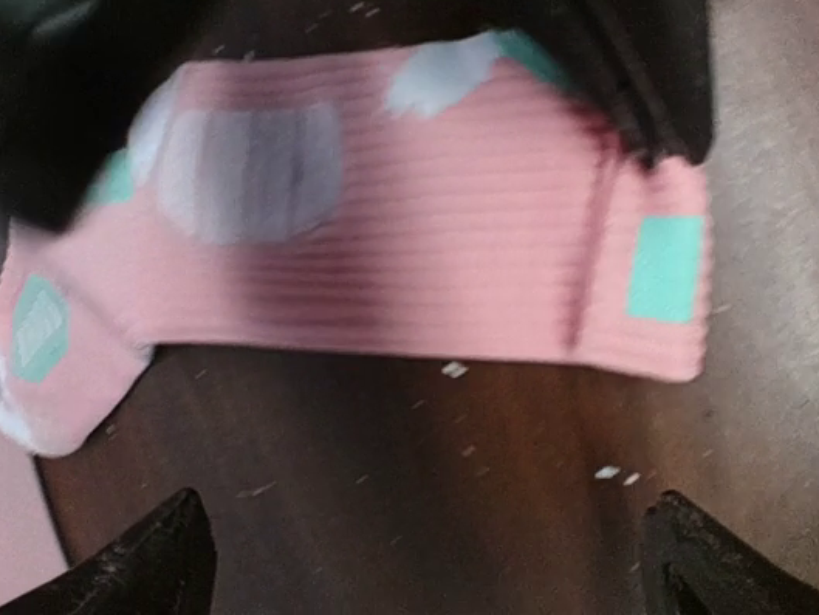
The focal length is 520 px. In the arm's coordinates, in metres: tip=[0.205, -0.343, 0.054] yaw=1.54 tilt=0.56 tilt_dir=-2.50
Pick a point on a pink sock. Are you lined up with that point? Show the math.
Pink sock: pixel (417, 203)
Going straight down, the gripper lands at: (490, 451)
Offset right in the picture ≈ -0.019 m
Offset up in the picture ≈ 0.067 m
Picture right, in the arm's axes = (cos(yaw), sin(yaw)) = (cos(1.54), sin(1.54)) = (0.031, 1.000)
Picture up, in the arm's axes = (-sin(yaw), cos(yaw)) = (-1.000, 0.031)
Move = offset right × picture right + offset up × picture up = -0.019 × (0.031, 1.000) + 0.067 × (-1.000, 0.031) = (-0.068, -0.017) m
Target = tip + move = (0.205, -0.343) + (-0.068, -0.017) = (0.137, -0.360) m
Distance to move = √((-0.068)² + (-0.017)²) = 0.070 m
Lined up (within 0.02 m)? 0.070 ≥ 0.02, so no
